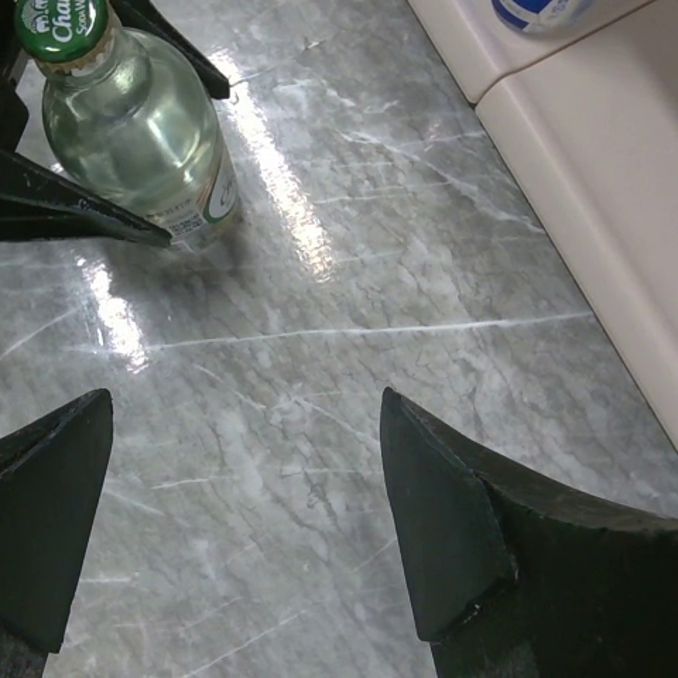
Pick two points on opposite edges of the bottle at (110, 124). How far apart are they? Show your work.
Physical size ≈ 5.9 cm
Edges: (50, 143), (207, 95)
Size in the image = √((207 - 50)² + (143 - 95)²) = 164 px
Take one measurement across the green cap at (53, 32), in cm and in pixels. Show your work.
Physical size ≈ 2.4 cm
Edges: (17, 32), (103, 32)
Size in the image = 103 - 17 = 86 px
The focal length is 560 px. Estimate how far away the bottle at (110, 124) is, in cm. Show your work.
Distance from the camera = focal length × physical size / size in the image = 560 × 5.9 / 164 = 20.1 cm
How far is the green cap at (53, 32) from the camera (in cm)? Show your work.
Distance from the camera = focal length × physical size / size in the image = 560 × 2.4 / 86 = 15.6 cm
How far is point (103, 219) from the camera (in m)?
0.21
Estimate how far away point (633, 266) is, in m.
0.27
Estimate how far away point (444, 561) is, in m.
0.09
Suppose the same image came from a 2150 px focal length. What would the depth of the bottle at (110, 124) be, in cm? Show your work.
Distance from the camera = focal length × physical size / size in the image = 2150 × 5.9 / 164 = 77.3 cm
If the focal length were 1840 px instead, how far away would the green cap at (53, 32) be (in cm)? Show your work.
Distance from the camera = focal length × physical size / size in the image = 1840 × 2.4 / 86 = 51.3 cm
